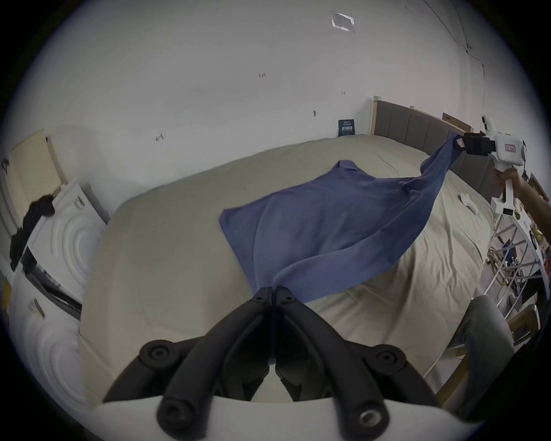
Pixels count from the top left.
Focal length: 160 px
The shirt at (x=327, y=223) — depth?
Options: 10.8 in | 16.0 in | 23.9 in
-> 16.0 in
Compute the depth of the point at (x=272, y=241) in camera coordinates.
Options: 31.6 in | 15.0 in | 7.1 in | 3.3 in
-> 15.0 in
I want the one farther from the camera, the point at (x=280, y=175) or the point at (x=230, y=207).
Options: the point at (x=230, y=207) | the point at (x=280, y=175)
-> the point at (x=280, y=175)
Which is nearer to the camera, would you say: the point at (x=138, y=235) or the point at (x=172, y=283)?
Options: the point at (x=138, y=235) | the point at (x=172, y=283)
-> the point at (x=172, y=283)
How far away does the point at (x=249, y=284) sit from the point where this was shot?
Options: 5.5 in | 13.1 in | 8.5 in | 20.2 in
-> 13.1 in
What distance is the point at (x=216, y=292) from the camera at?
Options: 25.7 in | 12.7 in
-> 12.7 in
